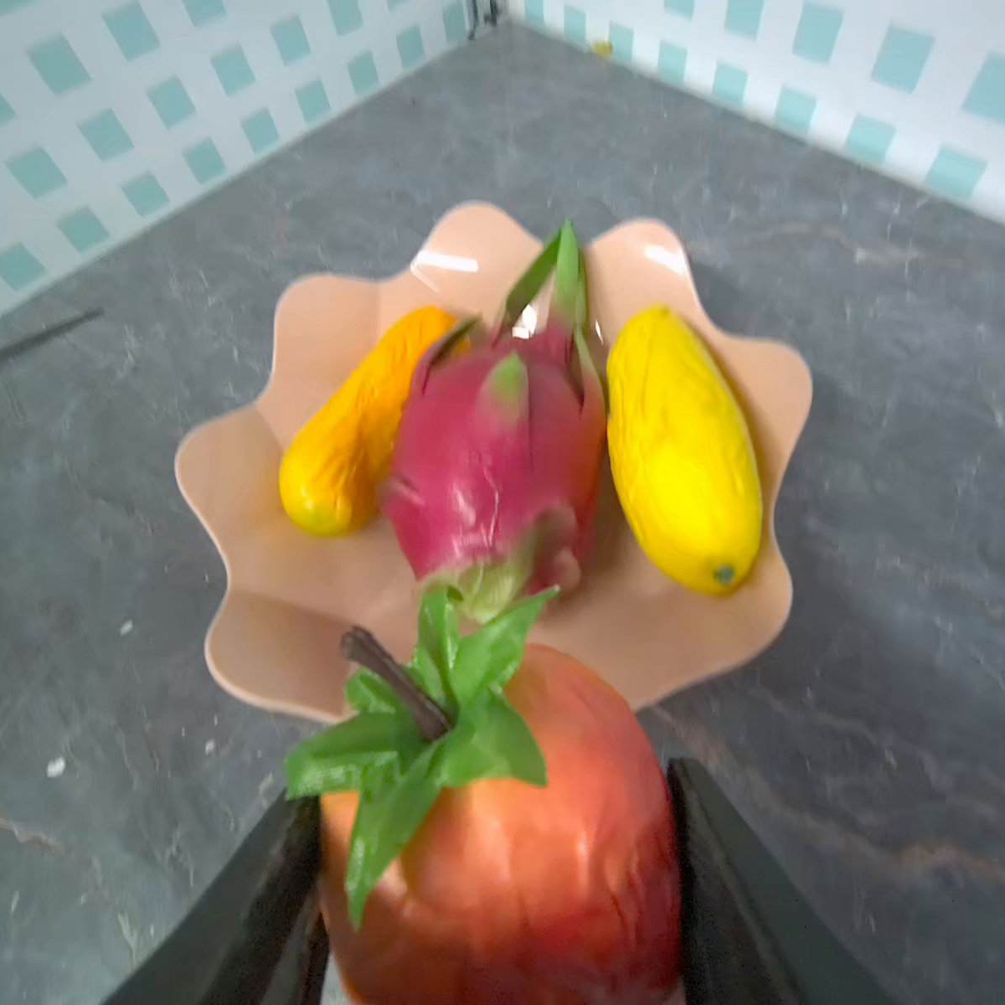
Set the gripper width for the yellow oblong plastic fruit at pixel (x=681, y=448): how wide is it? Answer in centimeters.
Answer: 4.7 centimeters
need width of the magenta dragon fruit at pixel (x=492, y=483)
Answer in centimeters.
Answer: 7.8 centimeters
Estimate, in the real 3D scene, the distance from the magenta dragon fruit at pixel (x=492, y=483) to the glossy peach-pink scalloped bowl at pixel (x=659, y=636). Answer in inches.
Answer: 3.1 inches
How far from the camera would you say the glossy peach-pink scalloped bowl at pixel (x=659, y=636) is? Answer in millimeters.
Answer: 202 millimeters
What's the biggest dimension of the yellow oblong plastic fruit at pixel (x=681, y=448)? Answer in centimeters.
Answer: 11.3 centimeters
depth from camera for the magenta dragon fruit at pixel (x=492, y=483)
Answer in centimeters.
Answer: 19.4 centimeters
